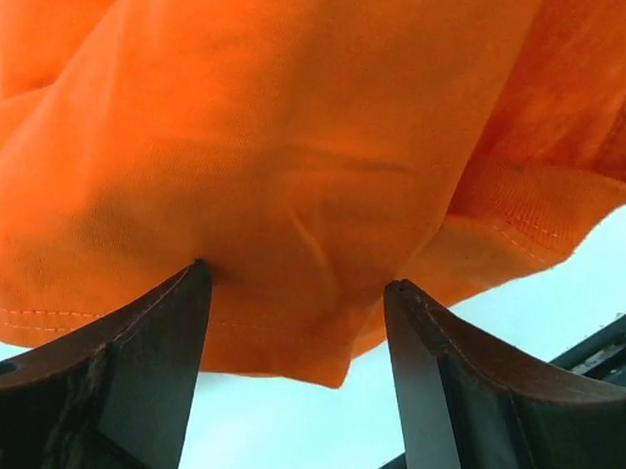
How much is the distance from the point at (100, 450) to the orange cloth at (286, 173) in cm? 6.8 centimeters
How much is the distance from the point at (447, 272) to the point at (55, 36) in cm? 14.4 centimeters
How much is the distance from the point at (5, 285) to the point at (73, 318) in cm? 2.0 centimeters
